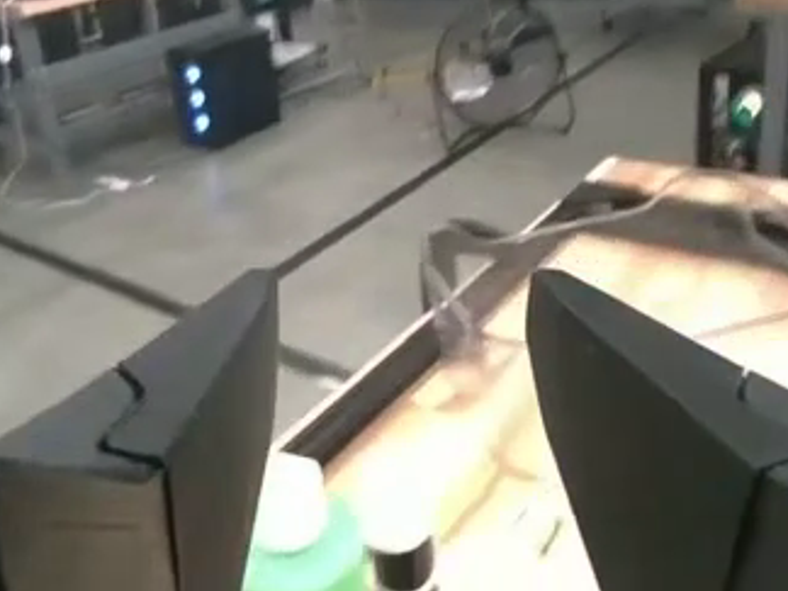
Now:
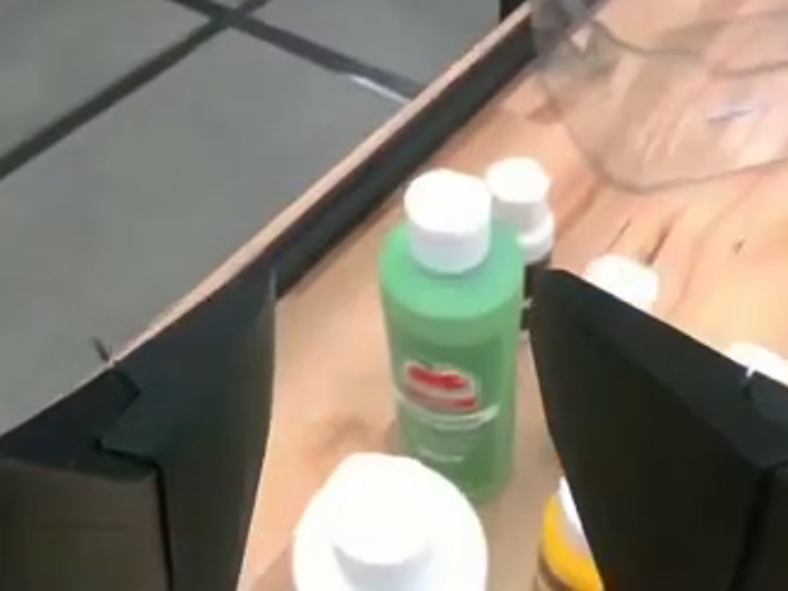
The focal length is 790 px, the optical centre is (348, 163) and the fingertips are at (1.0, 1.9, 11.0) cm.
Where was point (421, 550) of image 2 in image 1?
out of view
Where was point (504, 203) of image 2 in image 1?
[406, 494]
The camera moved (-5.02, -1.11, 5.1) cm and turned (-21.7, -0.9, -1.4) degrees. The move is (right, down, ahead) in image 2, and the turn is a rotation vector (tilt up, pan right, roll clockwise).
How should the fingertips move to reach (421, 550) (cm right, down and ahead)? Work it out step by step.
Same point in image 1: out of view, so can't triangulate
Depth by eye ≈ 17.7 cm
Right of the camera = (x - centre x) × depth / focal length = (421 - 348) × 17.7 / 790 = 1.6 cm
Down from the camera = (y - centre y) × depth / focal length = (550 - 163) × 17.7 / 790 = 8.7 cm
Offset = (right, down, depth) - fingertips = (1.6, 8.7, 17.7) - (1.0, 1.9, 11.0) = (0.6, 6.8, 6.7) cm
Would the fingertips close on that exact spot? no
